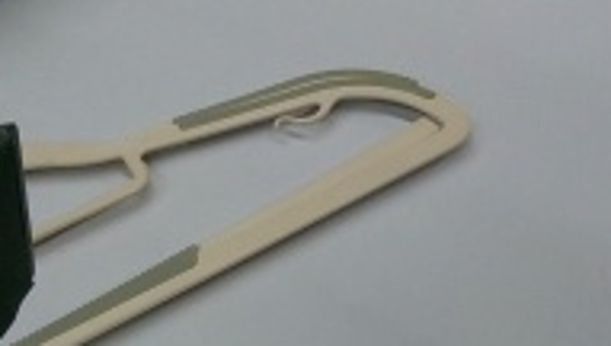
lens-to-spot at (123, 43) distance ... 39.1 cm
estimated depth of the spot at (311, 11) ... 39.6 cm
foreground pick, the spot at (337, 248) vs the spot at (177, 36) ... The spot at (337, 248)
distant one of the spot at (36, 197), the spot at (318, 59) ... The spot at (318, 59)
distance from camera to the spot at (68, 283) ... 27.6 cm
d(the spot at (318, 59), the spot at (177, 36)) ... 8.6 cm
